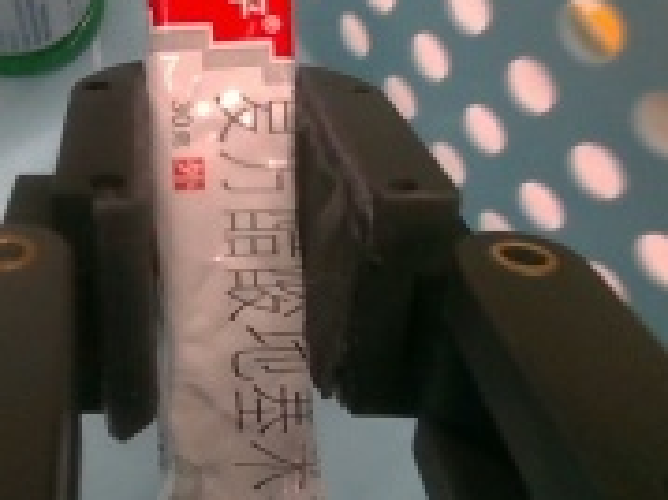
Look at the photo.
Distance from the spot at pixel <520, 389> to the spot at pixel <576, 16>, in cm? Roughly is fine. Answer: 6
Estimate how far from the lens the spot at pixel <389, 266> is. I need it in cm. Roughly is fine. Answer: 8
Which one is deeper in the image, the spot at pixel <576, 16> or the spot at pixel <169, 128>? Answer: spot at pixel <576, 16>
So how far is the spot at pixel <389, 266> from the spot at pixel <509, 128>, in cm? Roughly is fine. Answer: 6
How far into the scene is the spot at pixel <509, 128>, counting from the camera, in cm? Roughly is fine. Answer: 13
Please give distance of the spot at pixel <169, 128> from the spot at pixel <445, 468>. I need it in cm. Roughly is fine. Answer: 4
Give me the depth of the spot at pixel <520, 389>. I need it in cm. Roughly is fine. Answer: 7
